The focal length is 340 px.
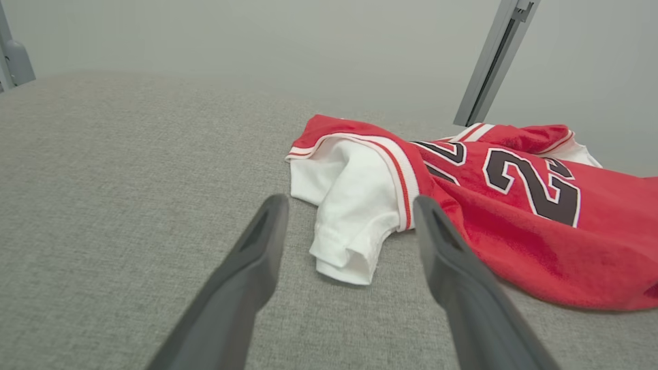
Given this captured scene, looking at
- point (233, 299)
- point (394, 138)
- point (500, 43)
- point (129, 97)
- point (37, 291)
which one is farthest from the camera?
point (500, 43)

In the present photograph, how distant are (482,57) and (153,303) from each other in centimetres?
67.5

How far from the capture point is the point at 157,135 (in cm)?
29.3

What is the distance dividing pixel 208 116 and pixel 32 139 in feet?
0.439

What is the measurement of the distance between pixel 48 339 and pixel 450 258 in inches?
7.19

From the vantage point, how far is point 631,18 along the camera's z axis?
539 millimetres

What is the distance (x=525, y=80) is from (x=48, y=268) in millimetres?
755

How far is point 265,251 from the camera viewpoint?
0.265 ft

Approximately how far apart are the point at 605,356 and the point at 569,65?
2.075ft

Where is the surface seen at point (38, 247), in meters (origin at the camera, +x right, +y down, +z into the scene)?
(-0.160, 0.035, 0.194)

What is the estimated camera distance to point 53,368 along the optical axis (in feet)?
0.486

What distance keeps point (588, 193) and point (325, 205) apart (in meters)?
0.216

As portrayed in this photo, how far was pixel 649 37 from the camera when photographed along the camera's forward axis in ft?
1.804

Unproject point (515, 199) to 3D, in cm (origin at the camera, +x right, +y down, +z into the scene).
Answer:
(14.2, 1.1, 24.2)

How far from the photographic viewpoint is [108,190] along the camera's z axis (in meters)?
0.233

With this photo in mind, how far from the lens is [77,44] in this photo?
73.3cm

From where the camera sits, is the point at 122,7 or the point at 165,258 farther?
the point at 122,7

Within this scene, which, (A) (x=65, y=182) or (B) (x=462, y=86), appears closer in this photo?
(A) (x=65, y=182)

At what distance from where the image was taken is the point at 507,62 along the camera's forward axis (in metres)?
0.627

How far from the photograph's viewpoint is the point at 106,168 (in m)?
0.250

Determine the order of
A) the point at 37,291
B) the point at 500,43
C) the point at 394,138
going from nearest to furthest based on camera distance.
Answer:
the point at 37,291, the point at 394,138, the point at 500,43

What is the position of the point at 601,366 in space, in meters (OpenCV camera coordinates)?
(0.152, 0.102, 0.168)

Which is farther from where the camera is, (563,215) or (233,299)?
(563,215)
